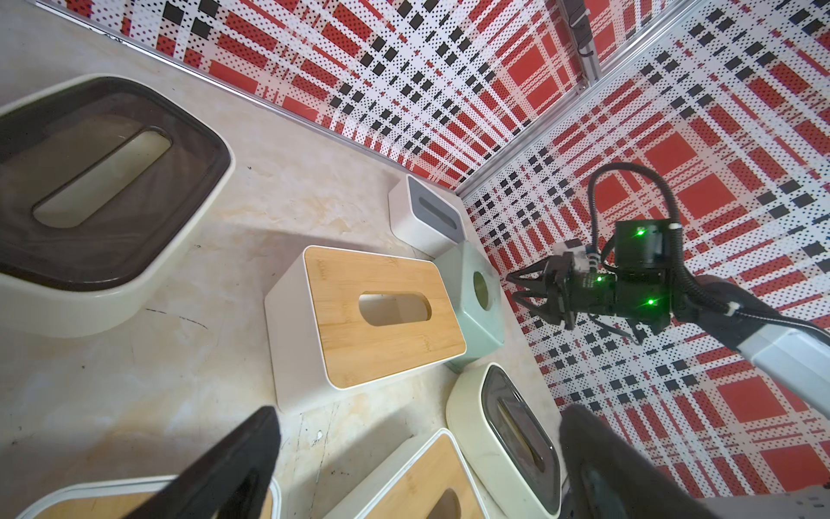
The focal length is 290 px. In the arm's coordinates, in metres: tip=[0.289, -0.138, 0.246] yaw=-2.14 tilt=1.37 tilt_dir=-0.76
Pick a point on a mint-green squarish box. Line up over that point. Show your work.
Mint-green squarish box: at (468, 273)
Where the gripper would land: below the image
Error right in the image ≈ 0.227 m
Error up in the image ≈ 0.307 m
Image right, in the arm's axes = (cos(yaw), sin(yaw)) = (cos(-2.14), sin(-2.14)) = (-0.539, -0.842)
Image up, in the arm's axes = (-sin(yaw), cos(yaw)) = (0.842, -0.539)
Move = error right * image right + error up * image up = 0.227 * (-0.539, -0.842) + 0.307 * (0.842, -0.539) = (0.136, -0.357) m
Goal = tip + move = (0.289, -0.138) + (0.136, -0.357) = (0.425, -0.495) m
Distance to move = sqrt(0.136^2 + (-0.357)^2) = 0.382 m
Lined up already (within 0.02 m)? 0.382 >= 0.02, so no
